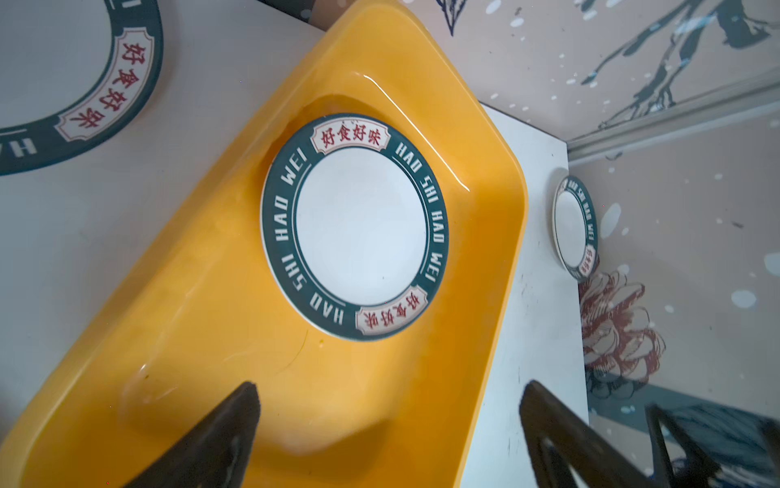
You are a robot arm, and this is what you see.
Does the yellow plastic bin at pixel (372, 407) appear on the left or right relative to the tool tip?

left

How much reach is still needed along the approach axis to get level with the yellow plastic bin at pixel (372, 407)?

approx. 9.9 cm

